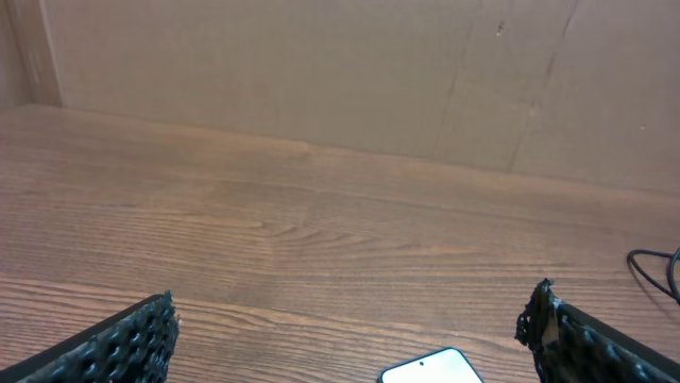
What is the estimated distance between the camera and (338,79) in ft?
1.85

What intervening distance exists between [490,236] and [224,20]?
496 mm

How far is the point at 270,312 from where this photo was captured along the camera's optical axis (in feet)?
0.95

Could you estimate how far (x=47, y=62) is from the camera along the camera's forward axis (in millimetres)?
567

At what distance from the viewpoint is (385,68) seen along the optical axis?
1.813 feet

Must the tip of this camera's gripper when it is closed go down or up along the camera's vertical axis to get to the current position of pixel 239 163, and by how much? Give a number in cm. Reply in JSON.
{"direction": "up", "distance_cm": 7.7}

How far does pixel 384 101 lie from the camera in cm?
57.8

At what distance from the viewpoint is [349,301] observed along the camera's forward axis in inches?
12.32

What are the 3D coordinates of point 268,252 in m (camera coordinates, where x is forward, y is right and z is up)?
(0.355, -0.075, -0.062)

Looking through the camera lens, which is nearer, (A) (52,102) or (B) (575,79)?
(B) (575,79)

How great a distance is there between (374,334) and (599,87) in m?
0.56

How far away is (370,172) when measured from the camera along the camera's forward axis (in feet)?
1.77

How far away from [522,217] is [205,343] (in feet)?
1.42

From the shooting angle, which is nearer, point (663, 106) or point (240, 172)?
point (240, 172)

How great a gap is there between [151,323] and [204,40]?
22.07 inches

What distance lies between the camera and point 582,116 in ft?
1.89

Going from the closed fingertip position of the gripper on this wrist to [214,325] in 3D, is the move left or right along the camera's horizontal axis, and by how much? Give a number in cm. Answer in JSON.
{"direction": "left", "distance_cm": 10.0}

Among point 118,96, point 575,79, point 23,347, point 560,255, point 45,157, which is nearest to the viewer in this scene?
point 23,347

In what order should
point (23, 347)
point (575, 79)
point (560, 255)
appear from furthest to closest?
point (575, 79) > point (560, 255) > point (23, 347)

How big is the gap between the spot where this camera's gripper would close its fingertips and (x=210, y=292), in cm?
24.0

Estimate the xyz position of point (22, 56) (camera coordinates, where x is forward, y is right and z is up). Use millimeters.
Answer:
(564, -525, 223)

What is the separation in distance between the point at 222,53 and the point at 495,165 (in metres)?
0.51

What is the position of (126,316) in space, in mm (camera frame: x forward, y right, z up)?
(77, -49, -28)

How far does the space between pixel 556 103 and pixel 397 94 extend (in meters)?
0.26

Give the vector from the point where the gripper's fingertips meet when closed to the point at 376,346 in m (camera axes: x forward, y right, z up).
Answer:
(0.181, 0.029, -0.090)

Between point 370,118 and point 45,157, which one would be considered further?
point 370,118

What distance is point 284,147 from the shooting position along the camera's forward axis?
22.83 inches
